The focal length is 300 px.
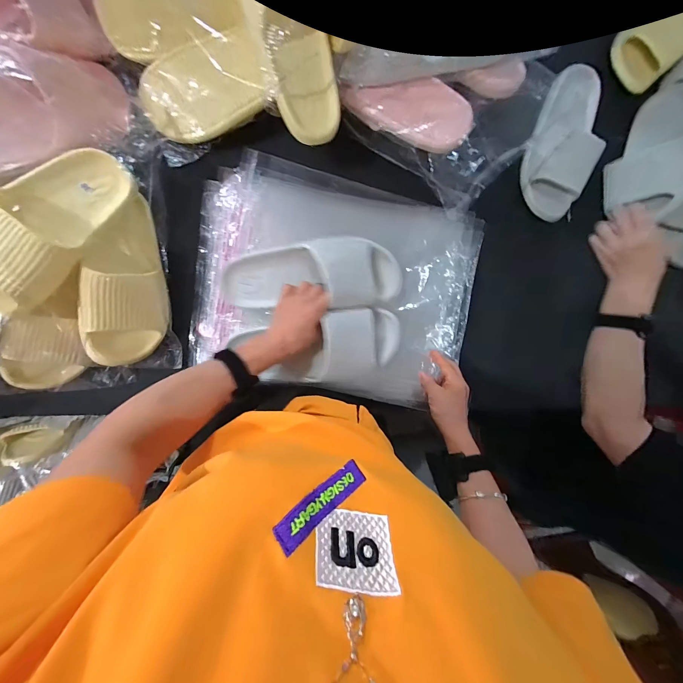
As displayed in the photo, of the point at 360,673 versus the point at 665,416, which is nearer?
the point at 360,673

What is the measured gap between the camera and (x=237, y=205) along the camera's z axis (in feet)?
1.459

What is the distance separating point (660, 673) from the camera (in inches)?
24.45

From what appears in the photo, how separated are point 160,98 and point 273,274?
0.288 metres

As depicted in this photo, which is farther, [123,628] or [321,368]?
[321,368]

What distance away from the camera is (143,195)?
432 millimetres

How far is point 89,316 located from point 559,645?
1.756 ft

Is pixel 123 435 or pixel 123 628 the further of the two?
pixel 123 435

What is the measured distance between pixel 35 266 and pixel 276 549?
411mm

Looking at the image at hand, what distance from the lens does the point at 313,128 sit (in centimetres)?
41.7

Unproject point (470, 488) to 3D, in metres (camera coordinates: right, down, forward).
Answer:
(0.168, 0.191, 0.387)

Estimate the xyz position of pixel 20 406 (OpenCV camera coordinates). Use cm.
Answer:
(-45.4, 9.2, 42.1)

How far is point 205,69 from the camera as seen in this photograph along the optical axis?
0.413 meters

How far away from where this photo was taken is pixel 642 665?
25.38 inches

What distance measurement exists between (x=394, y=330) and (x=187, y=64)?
0.473 m

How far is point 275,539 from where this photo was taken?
0.474 ft

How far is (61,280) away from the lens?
1.191 feet

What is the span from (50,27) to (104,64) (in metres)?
0.055

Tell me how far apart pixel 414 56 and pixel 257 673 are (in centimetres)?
59.1

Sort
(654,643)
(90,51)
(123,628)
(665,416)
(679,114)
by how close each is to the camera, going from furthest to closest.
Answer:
(665,416) > (654,643) > (679,114) > (90,51) > (123,628)

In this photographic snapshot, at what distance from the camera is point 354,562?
151 mm

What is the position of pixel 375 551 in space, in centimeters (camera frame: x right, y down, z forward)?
(1.8, 11.0, 15.6)

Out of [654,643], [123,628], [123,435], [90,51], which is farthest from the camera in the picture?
[654,643]
